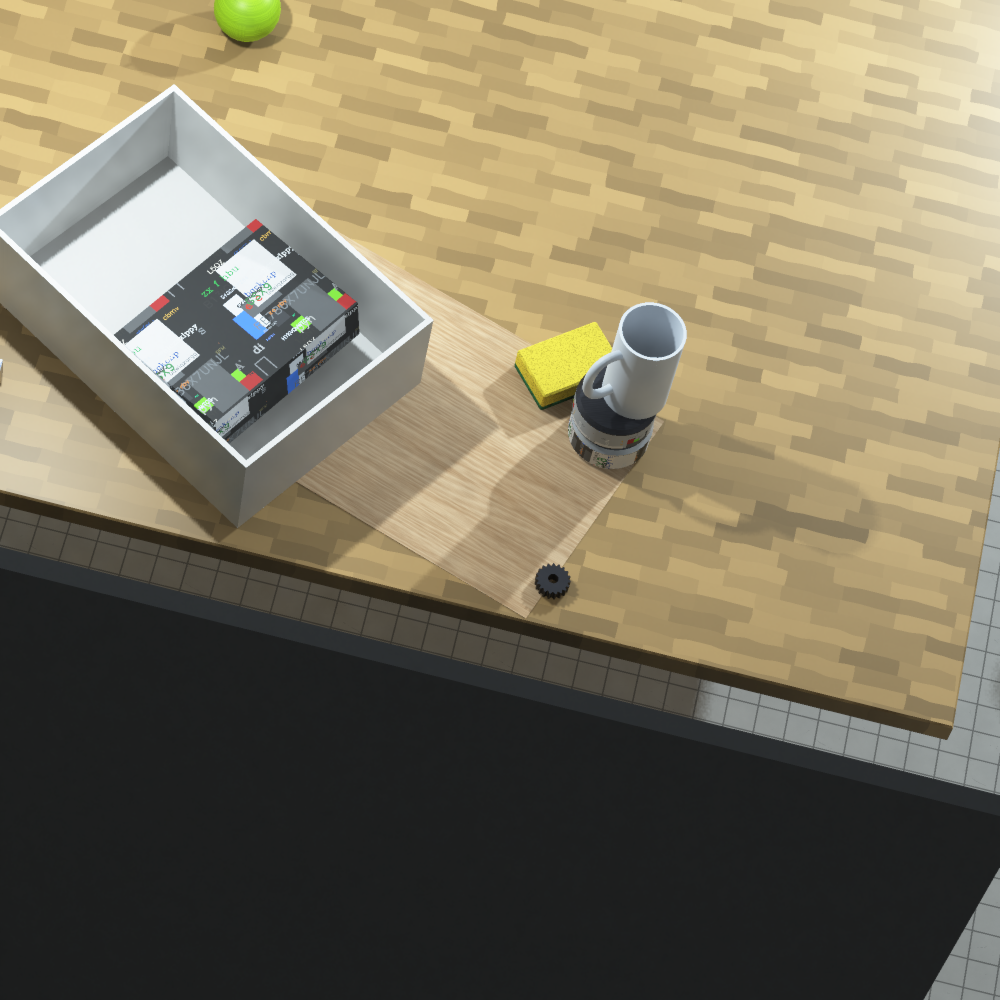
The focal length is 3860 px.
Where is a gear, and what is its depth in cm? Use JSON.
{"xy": [549, 586], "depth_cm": 385.7}
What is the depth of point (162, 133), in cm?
401.9
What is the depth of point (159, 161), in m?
4.062
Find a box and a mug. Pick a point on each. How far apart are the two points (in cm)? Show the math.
Box: at (242, 329), depth ≈ 387.1 cm
Mug: at (640, 361), depth ≈ 380.8 cm
Difference in the image plane ≈ 39.9 cm
Depth difference = 387.1 - 380.8 = 6.3 cm
Total distance = √(difference in the image plane² + depth difference²) = √(39.9² + 6.3²) = 40.4 cm
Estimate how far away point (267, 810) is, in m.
3.611
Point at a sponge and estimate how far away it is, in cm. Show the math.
Location: (560, 363)
Edge pixels: (524, 382), (611, 349)
Size in pixels = √((611 - 524)² + (382 - 349)²) = 93 px
True size ≈ 9.9 cm
Distance = focal length × true size / size in pixels = 3860 × 9.9 / 93 = 410.9 cm
